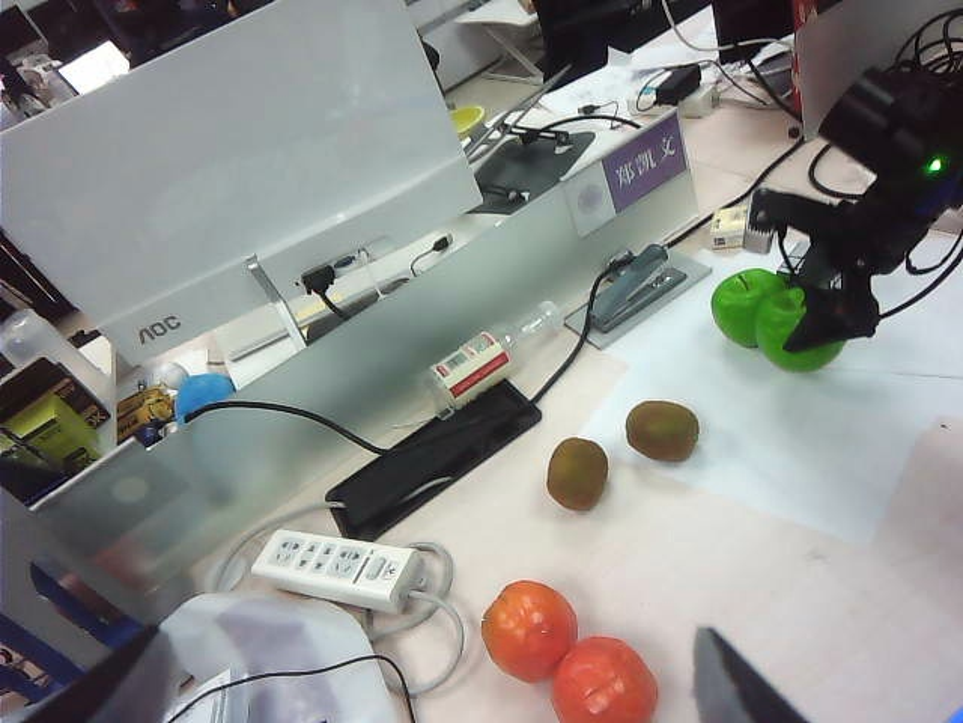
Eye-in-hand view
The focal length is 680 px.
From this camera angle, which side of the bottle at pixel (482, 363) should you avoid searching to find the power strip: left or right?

Right

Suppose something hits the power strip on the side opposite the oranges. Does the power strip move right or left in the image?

Right

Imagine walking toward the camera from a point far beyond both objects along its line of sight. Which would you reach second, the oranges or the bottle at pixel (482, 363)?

The oranges

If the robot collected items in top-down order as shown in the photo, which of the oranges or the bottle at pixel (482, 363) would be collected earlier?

The bottle

